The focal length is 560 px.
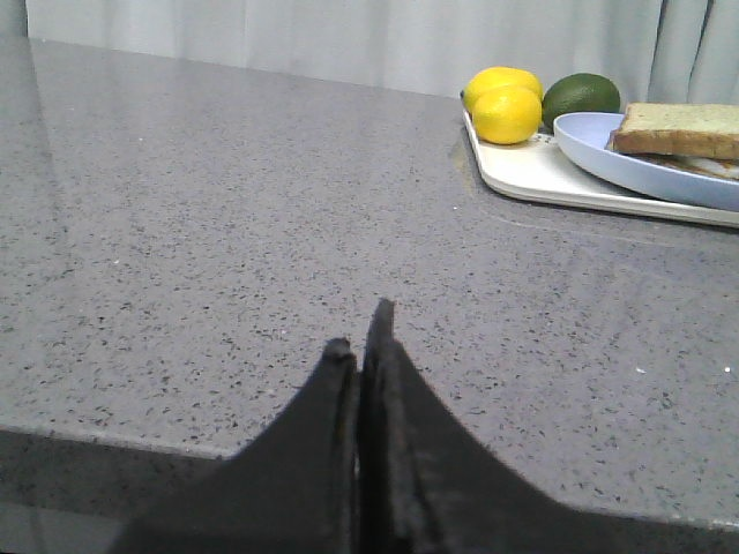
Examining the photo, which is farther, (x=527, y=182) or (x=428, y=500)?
(x=527, y=182)

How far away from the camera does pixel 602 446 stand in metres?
0.211

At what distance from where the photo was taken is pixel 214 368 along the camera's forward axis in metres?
0.223

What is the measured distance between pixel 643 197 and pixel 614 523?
328 mm

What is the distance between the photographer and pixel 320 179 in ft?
1.390

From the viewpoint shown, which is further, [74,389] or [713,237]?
[713,237]

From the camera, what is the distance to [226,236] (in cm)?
32.4

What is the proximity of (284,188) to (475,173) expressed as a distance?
170 millimetres

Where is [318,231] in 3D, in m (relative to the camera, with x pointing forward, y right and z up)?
(0.343, -0.032, 0.012)

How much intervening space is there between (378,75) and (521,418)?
60.8 centimetres

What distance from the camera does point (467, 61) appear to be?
736 mm

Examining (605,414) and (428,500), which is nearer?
(428,500)

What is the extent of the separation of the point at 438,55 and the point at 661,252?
45.1 centimetres

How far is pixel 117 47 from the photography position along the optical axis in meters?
0.753

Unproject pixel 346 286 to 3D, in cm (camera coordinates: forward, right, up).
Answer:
(28.9, -1.2, -1.8)

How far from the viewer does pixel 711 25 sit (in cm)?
68.8

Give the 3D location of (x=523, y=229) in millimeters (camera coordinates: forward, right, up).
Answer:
(382, 103, 15)

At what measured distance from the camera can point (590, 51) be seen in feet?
2.377

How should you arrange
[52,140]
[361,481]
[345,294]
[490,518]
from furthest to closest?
1. [52,140]
2. [345,294]
3. [361,481]
4. [490,518]

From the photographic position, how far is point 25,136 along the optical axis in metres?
0.428

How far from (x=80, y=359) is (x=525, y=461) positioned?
0.558 feet

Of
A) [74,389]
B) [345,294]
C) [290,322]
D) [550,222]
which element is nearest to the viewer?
[74,389]

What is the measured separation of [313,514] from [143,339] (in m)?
0.195
